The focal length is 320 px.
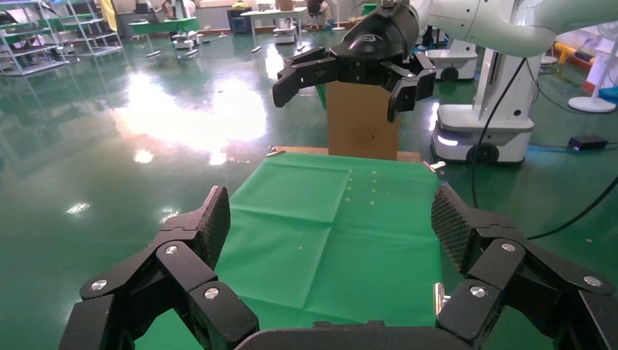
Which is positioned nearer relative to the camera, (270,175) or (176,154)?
(270,175)

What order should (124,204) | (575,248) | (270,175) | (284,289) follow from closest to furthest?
(284,289) < (270,175) < (575,248) < (124,204)

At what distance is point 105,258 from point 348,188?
1542 millimetres

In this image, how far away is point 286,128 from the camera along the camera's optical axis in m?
3.033

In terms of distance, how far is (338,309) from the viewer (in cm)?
62.3

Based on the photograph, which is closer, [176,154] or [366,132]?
[366,132]

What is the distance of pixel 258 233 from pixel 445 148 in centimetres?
186.9

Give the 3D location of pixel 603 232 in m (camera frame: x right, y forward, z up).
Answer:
(1.533, 1.643, -0.283)

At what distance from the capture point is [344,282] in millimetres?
676

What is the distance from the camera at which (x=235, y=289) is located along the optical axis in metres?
0.667

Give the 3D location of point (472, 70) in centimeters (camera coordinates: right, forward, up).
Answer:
(195.0, 377.2, 130.1)

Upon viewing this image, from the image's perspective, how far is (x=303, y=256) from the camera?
74.0 centimetres

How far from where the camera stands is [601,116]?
2838mm

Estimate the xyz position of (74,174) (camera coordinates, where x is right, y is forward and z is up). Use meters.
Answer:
(-1.829, 2.446, 0.033)

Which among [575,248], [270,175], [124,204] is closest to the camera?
[270,175]

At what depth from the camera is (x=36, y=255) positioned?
1.769 meters

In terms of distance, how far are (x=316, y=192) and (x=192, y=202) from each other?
1.453 meters

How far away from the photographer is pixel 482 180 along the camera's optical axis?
2.053 m

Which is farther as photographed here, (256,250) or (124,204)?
(124,204)

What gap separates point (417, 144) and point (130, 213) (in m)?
2.176

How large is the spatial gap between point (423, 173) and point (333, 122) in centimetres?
79.6

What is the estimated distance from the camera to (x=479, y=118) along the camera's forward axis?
7.081ft

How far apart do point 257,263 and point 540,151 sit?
2.487m
